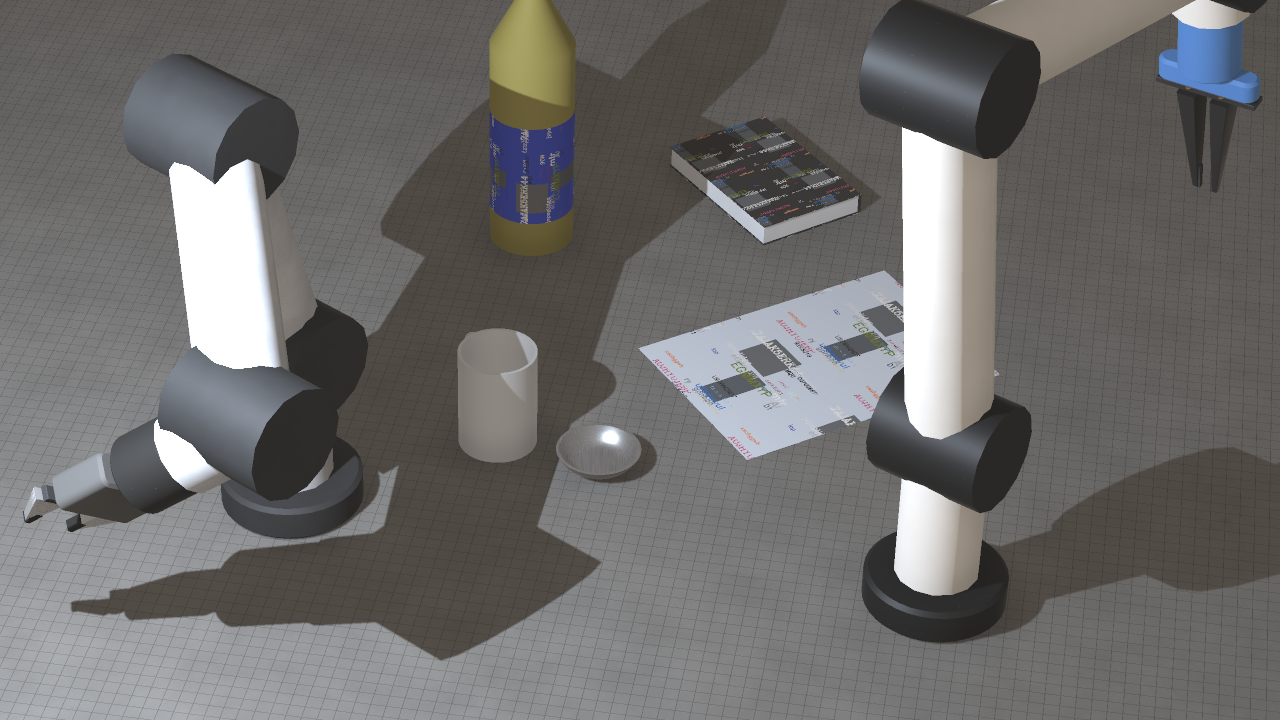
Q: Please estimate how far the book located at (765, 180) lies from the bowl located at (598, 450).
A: around 49 centimetres
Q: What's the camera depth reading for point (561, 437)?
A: around 324 centimetres
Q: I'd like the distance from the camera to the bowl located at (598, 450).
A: around 325 centimetres
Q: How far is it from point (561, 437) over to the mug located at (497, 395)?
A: around 9 centimetres
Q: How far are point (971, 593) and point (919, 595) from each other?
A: around 5 centimetres
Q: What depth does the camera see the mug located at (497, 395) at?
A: around 319 centimetres
